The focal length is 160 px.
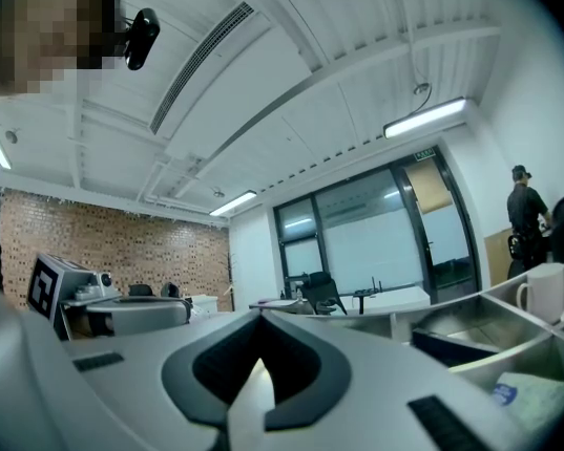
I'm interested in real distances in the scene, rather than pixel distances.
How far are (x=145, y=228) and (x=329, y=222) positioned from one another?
372.2 centimetres

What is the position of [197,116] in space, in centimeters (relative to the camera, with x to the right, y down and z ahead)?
(-73.3, -99.5, 115.2)

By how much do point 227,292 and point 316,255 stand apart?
7.881 feet

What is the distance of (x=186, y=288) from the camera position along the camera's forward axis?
2.90 meters

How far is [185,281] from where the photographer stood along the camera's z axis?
2.93 meters

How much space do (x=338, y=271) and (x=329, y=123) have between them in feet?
8.12

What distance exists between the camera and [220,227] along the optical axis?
409.9 centimetres

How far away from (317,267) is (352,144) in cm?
237.2

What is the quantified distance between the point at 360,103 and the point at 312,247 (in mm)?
2586

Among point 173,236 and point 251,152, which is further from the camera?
point 173,236

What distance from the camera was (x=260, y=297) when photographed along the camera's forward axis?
339.8cm

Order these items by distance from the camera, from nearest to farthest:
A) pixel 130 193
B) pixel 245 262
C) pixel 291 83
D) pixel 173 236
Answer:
pixel 291 83 → pixel 130 193 → pixel 173 236 → pixel 245 262

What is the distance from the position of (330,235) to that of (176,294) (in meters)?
2.85

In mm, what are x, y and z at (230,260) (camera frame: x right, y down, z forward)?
(-1372, 950, 4050)

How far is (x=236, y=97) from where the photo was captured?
3.540 feet

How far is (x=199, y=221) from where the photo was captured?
11.516 ft

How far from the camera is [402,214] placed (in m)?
2.48

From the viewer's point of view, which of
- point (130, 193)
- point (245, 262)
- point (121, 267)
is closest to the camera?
point (121, 267)

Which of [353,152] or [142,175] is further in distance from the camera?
[353,152]

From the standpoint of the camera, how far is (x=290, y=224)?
11.908ft

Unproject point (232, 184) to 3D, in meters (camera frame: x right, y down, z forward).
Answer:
(-0.978, -0.840, 3.025)

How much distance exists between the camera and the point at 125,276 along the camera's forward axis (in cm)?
197.4
